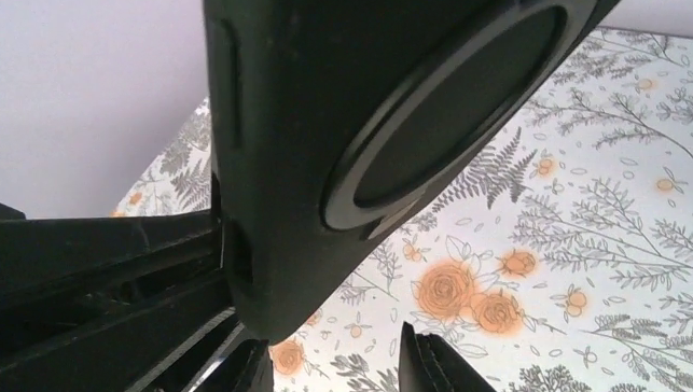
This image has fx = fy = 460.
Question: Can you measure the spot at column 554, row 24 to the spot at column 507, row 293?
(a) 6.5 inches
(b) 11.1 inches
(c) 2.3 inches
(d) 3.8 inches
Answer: (b)

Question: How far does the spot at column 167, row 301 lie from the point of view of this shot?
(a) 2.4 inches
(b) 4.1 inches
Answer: (b)

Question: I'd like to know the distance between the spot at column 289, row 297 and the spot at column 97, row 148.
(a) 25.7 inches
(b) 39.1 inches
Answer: (a)

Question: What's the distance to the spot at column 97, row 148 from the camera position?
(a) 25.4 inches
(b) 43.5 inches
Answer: (a)

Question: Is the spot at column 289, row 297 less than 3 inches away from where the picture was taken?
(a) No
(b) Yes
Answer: (a)

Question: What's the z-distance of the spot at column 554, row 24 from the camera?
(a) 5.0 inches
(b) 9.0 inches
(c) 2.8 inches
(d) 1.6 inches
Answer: (c)

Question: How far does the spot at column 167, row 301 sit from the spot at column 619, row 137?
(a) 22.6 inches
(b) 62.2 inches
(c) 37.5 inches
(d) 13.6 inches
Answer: (d)

